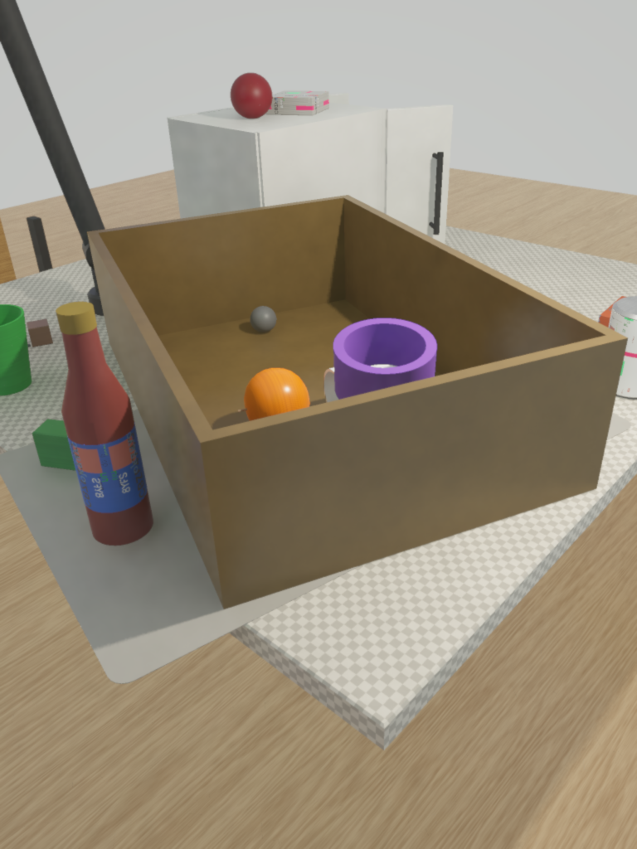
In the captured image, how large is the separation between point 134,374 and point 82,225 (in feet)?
1.285

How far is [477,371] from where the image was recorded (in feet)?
2.003

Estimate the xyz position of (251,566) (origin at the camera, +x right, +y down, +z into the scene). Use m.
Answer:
(-0.056, 0.119, 0.606)

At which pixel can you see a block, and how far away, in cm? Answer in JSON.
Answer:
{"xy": [39, 332], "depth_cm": 108.3}

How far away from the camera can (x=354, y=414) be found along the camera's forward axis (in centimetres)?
57.3

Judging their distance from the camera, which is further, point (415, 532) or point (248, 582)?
point (415, 532)

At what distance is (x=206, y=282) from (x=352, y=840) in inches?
37.94

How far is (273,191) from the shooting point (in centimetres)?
109.6

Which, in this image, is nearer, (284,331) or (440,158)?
(284,331)

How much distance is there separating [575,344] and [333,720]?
1.047 m

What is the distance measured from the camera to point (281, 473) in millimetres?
572

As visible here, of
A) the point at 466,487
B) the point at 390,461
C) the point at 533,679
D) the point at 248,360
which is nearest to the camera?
the point at 390,461

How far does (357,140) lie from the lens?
1.177 m

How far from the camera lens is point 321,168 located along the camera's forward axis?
114.5 centimetres

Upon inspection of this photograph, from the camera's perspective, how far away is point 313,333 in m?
1.090

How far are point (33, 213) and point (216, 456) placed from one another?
488.0 cm

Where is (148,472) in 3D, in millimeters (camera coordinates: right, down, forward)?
(-188, 53, 797)

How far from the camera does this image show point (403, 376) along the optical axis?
2.083ft
